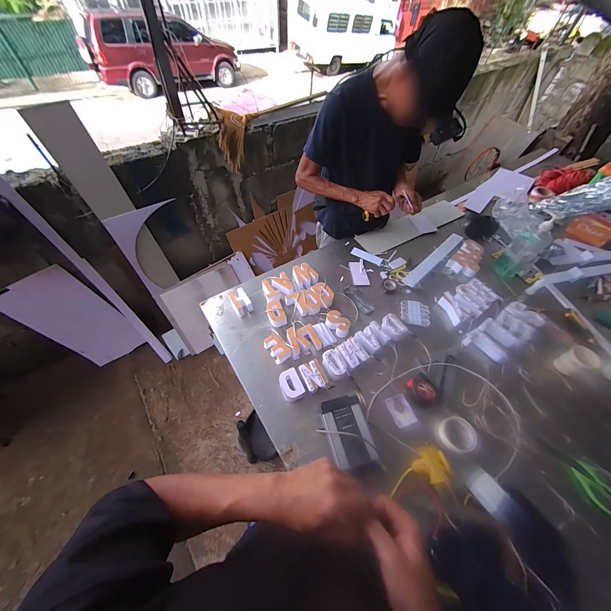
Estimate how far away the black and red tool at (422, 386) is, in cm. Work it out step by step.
Opposite edges: (413, 377), (431, 402)
Actual size across the view ≈ 9.2 cm
Size in pixels = √((431 - 413)² + (402 - 377)²) = 31 px
Focal length ≈ 260 px
Distance = focal length · actual size / size in pixels = 260 · 9.2 / 31 = 77.2 cm
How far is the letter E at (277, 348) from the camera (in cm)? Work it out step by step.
Opposite edges: (269, 335), (287, 360)
Actual size across the view ≈ 9.7 cm
Size in pixels = √((287 - 269)² + (360 - 335)²) = 31 px
Distance = focal length · actual size / size in pixels = 260 · 9.7 / 31 = 81.4 cm
